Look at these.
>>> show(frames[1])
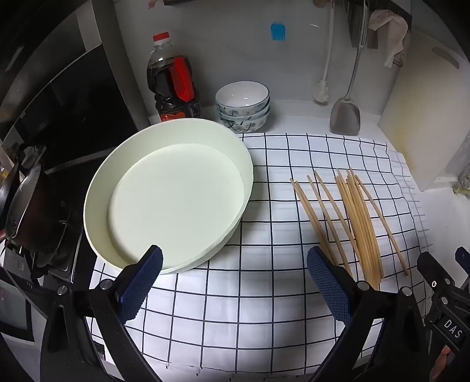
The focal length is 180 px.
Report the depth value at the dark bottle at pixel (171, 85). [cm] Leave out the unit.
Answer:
29.5
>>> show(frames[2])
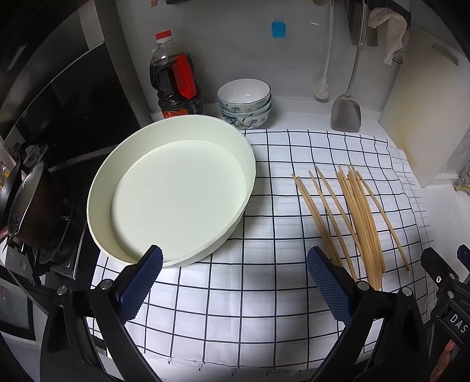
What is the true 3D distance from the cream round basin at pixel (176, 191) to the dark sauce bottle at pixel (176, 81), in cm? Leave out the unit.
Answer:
22.4
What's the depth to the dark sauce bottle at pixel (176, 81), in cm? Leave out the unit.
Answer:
29.9
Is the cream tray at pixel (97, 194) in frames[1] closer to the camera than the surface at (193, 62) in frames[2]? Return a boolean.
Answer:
True
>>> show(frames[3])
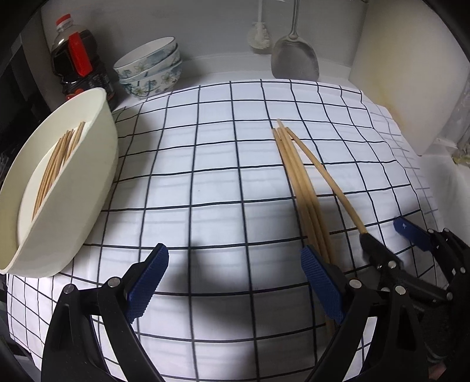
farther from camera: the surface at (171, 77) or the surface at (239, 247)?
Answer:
surface at (171, 77)
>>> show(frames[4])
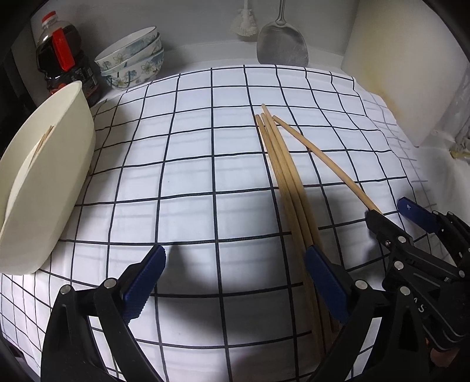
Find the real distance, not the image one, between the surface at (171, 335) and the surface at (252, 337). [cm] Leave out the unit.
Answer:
5.7
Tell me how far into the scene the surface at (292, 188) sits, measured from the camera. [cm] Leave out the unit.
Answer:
14.2
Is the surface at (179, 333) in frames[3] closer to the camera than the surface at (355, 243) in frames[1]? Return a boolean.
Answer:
True
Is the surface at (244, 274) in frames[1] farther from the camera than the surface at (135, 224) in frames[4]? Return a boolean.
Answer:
True
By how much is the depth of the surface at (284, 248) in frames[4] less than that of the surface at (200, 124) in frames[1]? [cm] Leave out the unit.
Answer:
19.5
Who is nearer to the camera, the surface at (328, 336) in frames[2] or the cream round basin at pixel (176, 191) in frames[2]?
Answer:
surface at (328, 336) in frames[2]
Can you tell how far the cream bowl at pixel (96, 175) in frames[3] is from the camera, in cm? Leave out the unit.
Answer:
13.1
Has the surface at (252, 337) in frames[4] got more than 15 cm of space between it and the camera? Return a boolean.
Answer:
False
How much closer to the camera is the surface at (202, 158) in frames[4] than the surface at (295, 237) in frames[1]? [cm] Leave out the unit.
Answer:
10.5
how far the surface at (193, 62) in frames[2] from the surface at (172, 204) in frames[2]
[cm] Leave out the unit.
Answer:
33.4
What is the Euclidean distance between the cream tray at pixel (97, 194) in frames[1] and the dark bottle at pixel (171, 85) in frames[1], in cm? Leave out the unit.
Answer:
25.5
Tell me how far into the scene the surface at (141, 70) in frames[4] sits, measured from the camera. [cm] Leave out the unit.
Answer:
19.9
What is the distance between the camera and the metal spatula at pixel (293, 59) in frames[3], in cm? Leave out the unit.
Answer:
22.7
